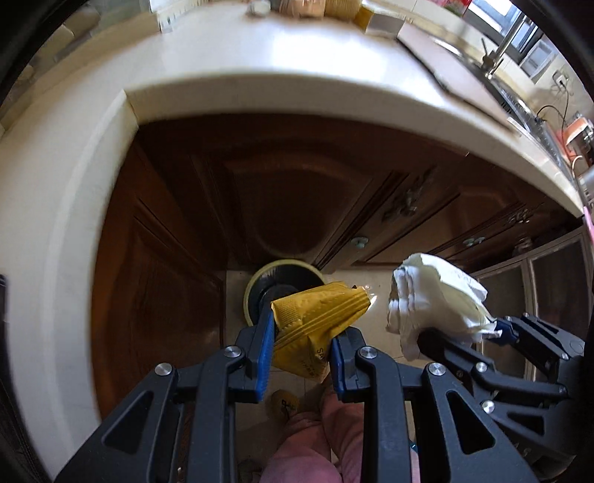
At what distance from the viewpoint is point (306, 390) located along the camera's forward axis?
726mm

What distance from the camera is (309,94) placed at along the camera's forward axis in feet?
0.463

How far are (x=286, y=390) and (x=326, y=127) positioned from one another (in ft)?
2.660

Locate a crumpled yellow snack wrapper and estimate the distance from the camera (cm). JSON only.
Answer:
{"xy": [316, 323], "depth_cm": 9.8}

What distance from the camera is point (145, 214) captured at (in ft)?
0.674

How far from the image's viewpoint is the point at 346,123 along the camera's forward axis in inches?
6.80

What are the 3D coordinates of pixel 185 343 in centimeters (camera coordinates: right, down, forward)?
(-18.7, 15.4, 33.2)

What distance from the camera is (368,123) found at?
0.170m

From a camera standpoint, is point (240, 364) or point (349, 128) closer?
point (240, 364)

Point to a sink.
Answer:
(493, 74)

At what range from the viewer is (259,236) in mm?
472

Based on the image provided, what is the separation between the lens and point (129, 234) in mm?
175

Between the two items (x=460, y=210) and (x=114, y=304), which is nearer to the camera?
(x=114, y=304)

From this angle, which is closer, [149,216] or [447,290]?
[447,290]

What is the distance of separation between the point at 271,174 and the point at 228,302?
61.0 centimetres

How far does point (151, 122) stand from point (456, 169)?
346 mm

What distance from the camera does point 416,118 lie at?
15.5cm

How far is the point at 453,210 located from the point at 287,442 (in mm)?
686

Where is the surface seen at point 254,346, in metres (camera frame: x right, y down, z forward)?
(-0.017, 0.038, 0.086)

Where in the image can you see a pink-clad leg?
(307,446)
